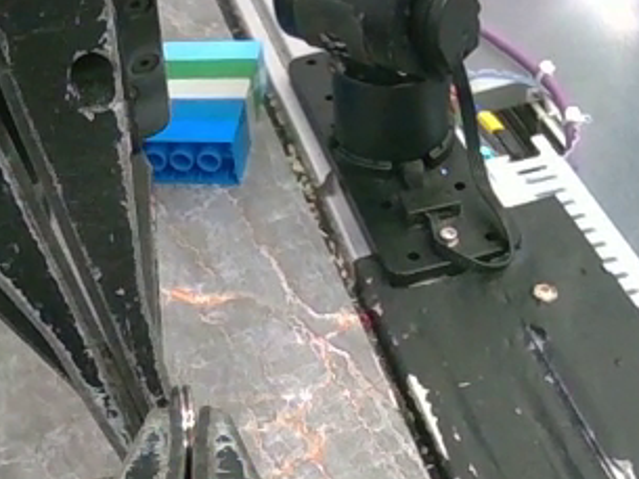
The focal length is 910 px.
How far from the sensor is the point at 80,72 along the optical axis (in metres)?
0.142

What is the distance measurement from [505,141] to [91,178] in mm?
409

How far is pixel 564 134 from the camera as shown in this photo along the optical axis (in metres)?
0.526

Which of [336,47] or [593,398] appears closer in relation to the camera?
[593,398]

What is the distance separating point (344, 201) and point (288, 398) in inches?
5.15

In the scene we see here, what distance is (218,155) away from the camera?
504 mm

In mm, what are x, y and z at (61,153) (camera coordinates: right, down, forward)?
(-42, -14, 143)

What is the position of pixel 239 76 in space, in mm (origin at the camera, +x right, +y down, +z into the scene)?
(-49, -95, 540)

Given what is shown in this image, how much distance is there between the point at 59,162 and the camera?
0.143 metres

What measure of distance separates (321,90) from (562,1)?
0.177 m

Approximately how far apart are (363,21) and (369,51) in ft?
0.047

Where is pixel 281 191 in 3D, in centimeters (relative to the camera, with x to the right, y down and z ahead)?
(-2.3, -2.6, 51.2)

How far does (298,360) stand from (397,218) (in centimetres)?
9.7

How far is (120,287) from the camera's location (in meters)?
0.153

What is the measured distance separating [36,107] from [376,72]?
1.102 ft

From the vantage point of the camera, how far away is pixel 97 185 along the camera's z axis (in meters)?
0.147

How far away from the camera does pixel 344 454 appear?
39.0 centimetres

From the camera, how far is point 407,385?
1.363ft

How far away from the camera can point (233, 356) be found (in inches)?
16.94
